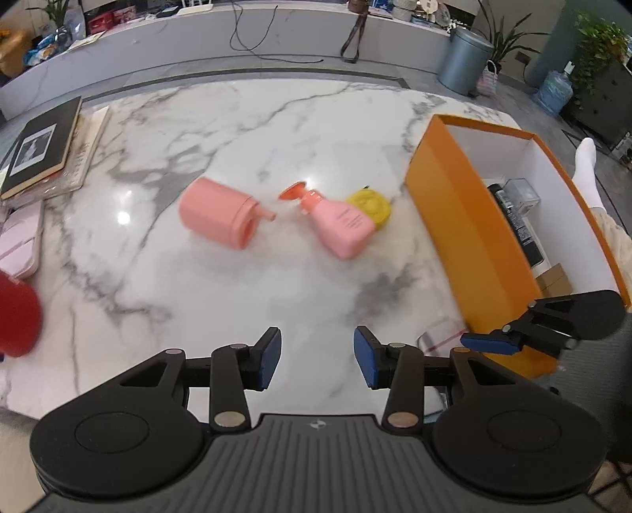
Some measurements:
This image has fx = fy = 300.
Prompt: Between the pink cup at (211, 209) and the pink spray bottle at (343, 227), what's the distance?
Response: 12.9 cm

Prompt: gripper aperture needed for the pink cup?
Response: 5.4 cm

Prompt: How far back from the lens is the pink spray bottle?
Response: 28.6 cm

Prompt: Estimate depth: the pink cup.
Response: 26.8 cm

